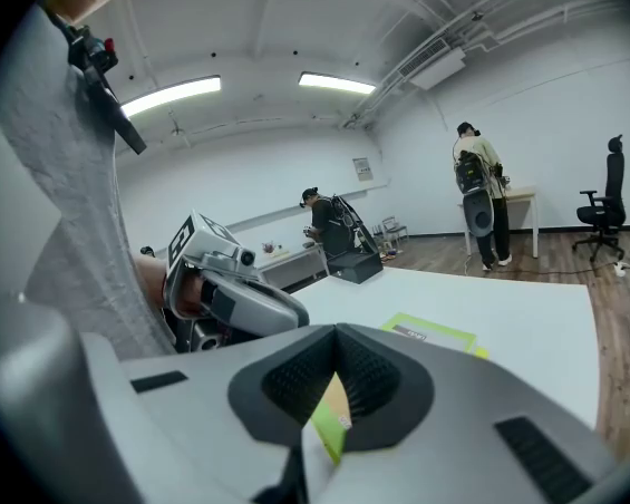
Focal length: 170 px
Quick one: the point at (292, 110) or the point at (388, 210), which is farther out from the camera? point at (388, 210)
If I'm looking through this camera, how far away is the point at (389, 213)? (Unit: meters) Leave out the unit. 3.78
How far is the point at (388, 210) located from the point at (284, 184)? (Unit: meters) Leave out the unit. 2.50
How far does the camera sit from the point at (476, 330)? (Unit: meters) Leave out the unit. 0.21
